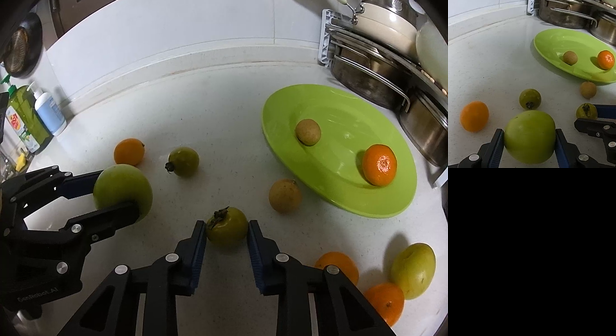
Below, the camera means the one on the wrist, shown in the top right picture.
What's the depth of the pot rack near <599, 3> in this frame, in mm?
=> Approximately 281 millimeters
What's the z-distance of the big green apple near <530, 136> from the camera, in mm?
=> Approximately 98 millimeters
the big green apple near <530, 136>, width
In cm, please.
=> Approximately 4.2 centimeters
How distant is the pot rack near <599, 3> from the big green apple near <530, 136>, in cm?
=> Approximately 40.4 centimeters
